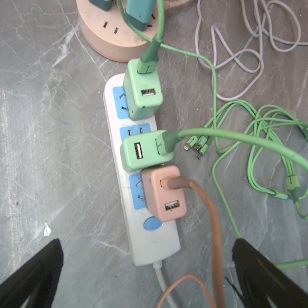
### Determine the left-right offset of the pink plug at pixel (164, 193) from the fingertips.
Approximately 1.6 cm right.

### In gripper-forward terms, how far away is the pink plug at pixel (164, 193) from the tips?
4.8 cm in the pointing direction.

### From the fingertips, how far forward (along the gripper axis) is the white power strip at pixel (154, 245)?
5.5 cm from the fingertips.

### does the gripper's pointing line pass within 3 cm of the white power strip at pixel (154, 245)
No.

